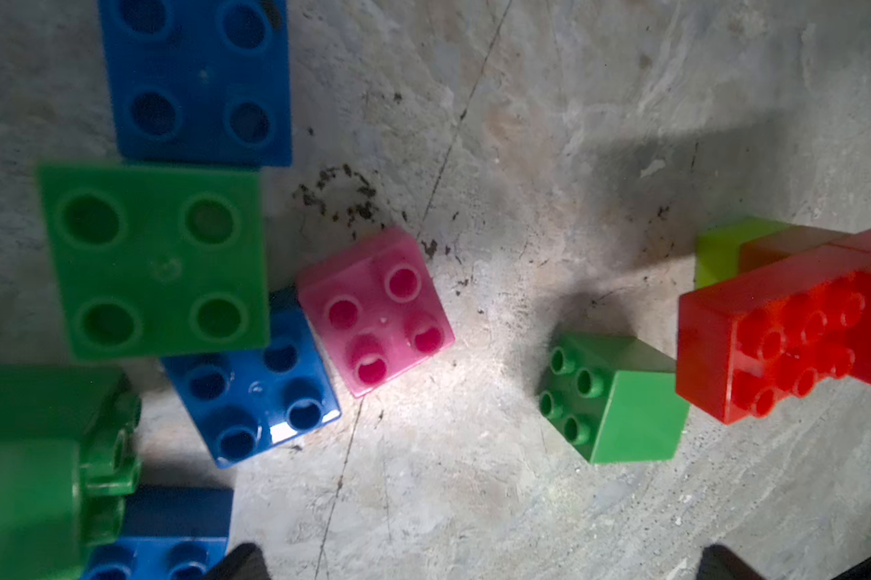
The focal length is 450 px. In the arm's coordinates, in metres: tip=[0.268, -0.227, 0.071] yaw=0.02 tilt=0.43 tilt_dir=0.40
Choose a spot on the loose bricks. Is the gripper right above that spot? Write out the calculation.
Loose bricks: pixel (255, 378)
Where the gripper would land: (403, 401)
Error right in the picture ≈ -0.040 m
Error up in the picture ≈ 0.026 m
Picture right, in the arm's axes = (cos(yaw), sin(yaw)) = (cos(0.02), sin(0.02)) = (1.000, 0.020)
Picture up, in the arm's axes = (-sin(yaw), cos(yaw)) = (-0.020, 1.000)
Move = error right × picture right + error up × picture up = -0.040 × (1.000, 0.020) + 0.026 × (-0.020, 1.000) = (-0.041, 0.025) m
New position = tip + move = (0.268, -0.227) + (-0.041, 0.025) = (0.227, -0.202) m
Distance to move = √((-0.041)² + 0.025²) = 0.048 m
Lined up (within 0.02 m)? 0.048 ≥ 0.02, so no
